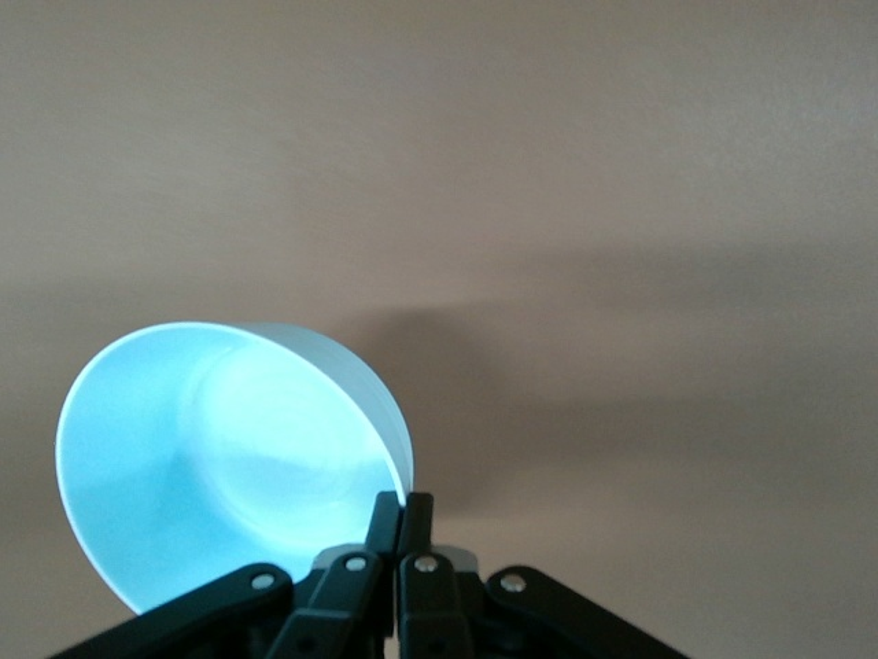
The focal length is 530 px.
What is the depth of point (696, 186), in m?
0.255
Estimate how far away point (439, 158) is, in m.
0.257
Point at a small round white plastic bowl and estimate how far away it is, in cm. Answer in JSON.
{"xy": [221, 446], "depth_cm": 20.5}
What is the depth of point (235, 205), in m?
0.266
